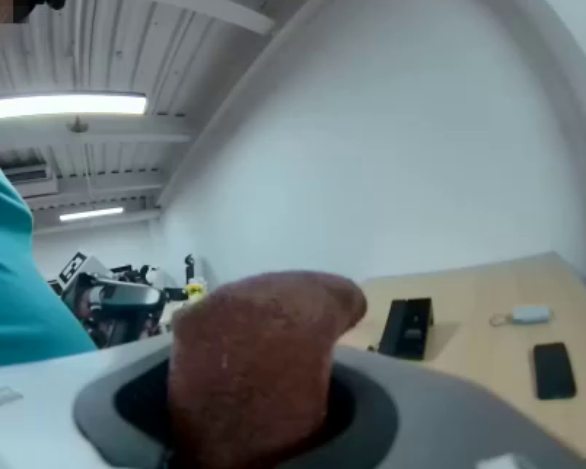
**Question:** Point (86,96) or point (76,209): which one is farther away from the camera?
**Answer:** Point (76,209).

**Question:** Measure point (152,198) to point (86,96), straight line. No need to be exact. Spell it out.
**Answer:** Three hundred eighty-seven centimetres.

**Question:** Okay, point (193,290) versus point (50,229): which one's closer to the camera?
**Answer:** Point (193,290).

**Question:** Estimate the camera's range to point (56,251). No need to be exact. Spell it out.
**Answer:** Two hundred eighty-five centimetres.

